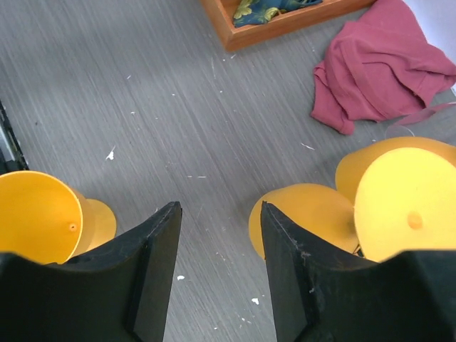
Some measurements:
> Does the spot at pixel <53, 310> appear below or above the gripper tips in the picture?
The spot at pixel <53, 310> appears below the gripper tips in the picture.
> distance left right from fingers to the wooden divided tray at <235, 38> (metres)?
About 0.019 metres to the right, I think.
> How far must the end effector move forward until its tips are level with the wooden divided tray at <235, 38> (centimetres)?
Approx. 34.2 centimetres.
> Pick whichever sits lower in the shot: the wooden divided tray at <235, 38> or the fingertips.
The fingertips are lower in the shot.
